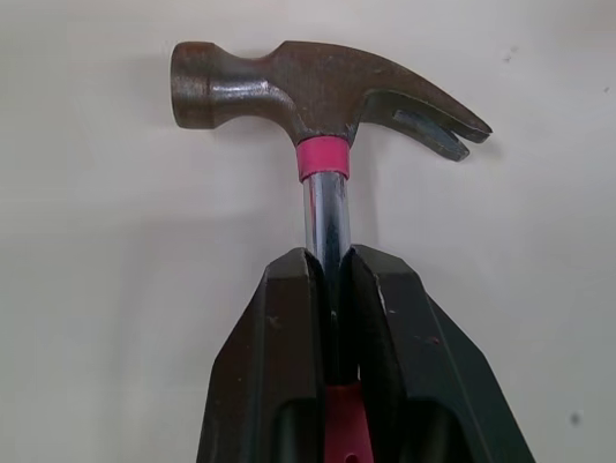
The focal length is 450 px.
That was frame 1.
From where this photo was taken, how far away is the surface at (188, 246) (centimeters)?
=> 10.8
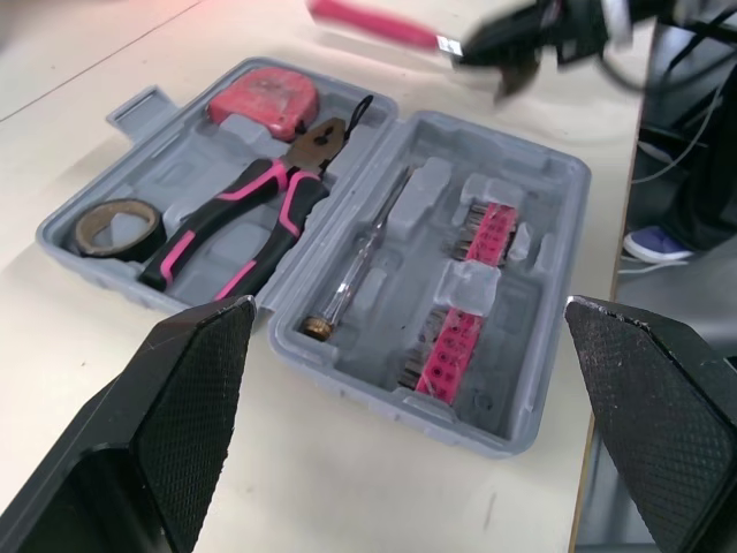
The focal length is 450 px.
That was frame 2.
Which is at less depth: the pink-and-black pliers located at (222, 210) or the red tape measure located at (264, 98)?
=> pink-and-black pliers
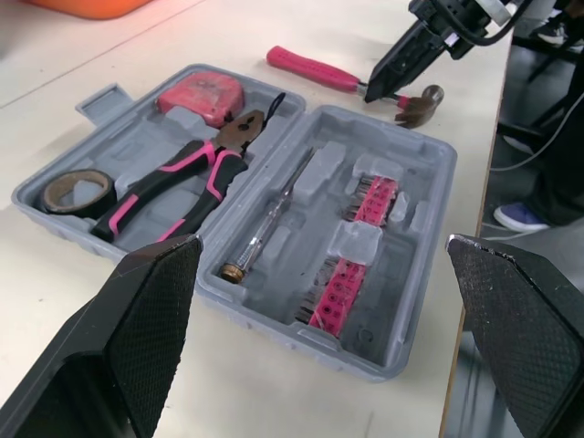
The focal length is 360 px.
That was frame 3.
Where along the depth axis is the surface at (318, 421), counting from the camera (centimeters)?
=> 16.9
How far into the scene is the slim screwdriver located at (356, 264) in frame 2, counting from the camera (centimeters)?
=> 23.4
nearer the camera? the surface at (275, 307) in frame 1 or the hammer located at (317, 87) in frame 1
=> surface at (275, 307) in frame 1
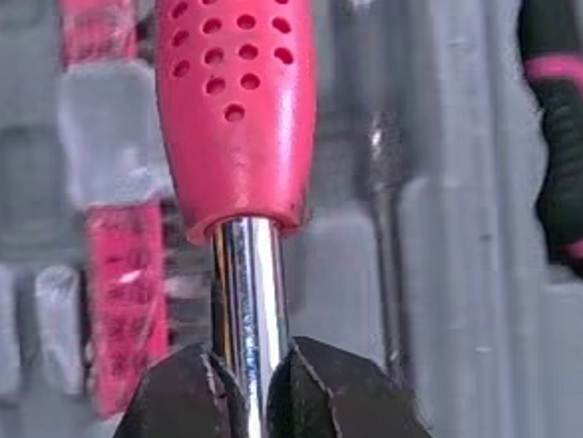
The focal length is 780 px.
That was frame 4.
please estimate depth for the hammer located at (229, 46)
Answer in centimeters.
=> 10.4
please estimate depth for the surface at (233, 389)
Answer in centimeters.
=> 8.9
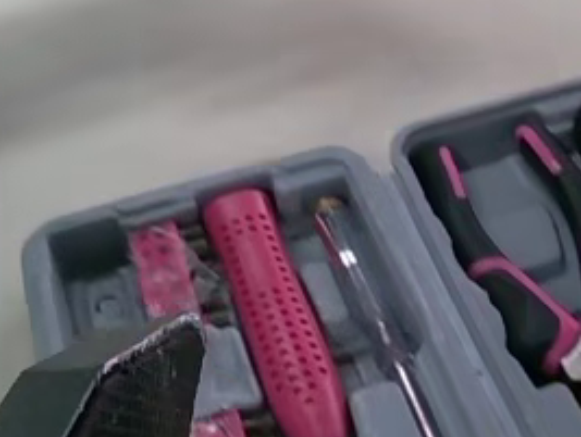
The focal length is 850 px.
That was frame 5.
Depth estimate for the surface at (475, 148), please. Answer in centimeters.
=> 31.8
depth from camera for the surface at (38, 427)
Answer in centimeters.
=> 7.0
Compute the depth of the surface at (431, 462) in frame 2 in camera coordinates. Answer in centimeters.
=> 18.8
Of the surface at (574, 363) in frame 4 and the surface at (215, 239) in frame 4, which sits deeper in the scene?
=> surface at (574, 363) in frame 4
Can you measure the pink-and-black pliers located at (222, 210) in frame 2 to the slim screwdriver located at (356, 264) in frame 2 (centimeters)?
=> 7.8
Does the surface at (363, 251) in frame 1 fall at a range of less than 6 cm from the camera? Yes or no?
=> no
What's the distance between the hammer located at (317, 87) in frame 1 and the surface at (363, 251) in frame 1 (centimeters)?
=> 4.0
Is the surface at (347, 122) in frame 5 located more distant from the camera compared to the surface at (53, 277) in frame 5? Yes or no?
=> yes
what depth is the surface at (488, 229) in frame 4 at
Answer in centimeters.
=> 17.7
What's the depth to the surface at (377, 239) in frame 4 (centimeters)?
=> 18.0
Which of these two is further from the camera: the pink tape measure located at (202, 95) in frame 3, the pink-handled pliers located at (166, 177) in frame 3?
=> pink tape measure
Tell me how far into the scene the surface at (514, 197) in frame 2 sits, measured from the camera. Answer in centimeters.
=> 26.3
